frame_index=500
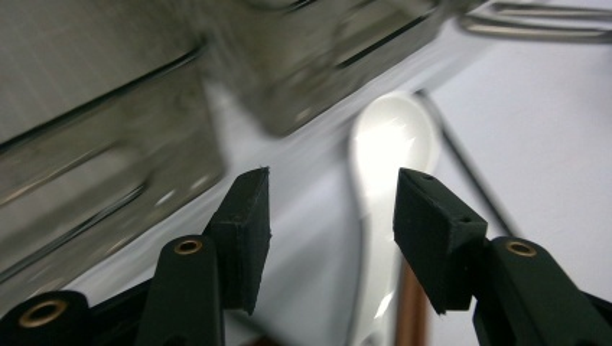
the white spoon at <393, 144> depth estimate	6.1 inches
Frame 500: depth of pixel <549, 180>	6.8 inches
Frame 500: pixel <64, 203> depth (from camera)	3.7 inches
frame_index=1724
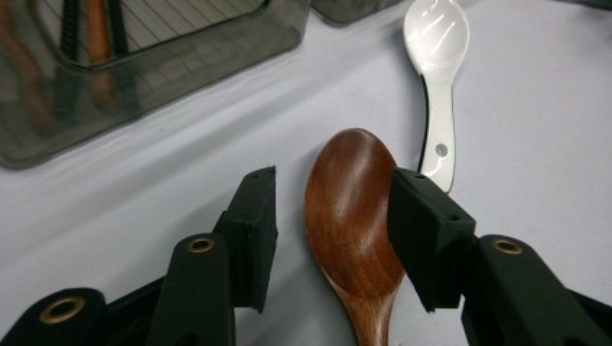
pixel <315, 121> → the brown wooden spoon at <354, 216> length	2.7 inches
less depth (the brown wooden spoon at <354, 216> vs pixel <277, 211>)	the brown wooden spoon at <354, 216>
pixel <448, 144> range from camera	5.8 inches
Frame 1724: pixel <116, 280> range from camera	4.0 inches
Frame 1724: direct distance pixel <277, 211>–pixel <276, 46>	3.6 inches
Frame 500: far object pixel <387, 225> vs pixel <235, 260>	pixel <387, 225>
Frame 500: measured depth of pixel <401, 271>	5.5 inches
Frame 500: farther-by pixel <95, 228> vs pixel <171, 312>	2.4 inches
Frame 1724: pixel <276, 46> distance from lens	6.5 inches
